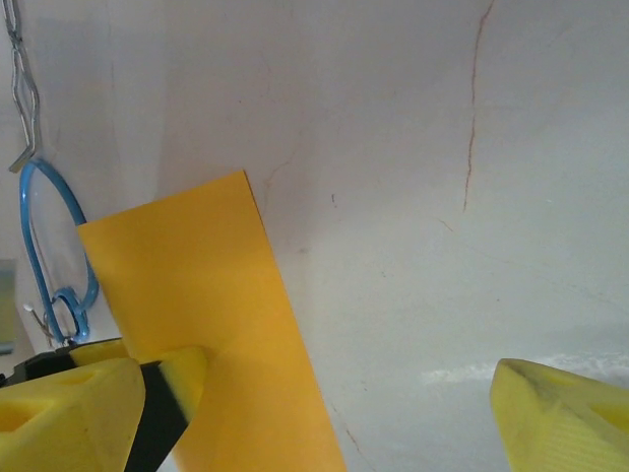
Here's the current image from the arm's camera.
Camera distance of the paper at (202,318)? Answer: The z-distance from the camera to the paper at (202,318) is 22.6cm.
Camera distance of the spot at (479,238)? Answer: The z-distance from the camera to the spot at (479,238) is 14.5cm.
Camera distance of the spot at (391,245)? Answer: The z-distance from the camera to the spot at (391,245) is 17.0cm.
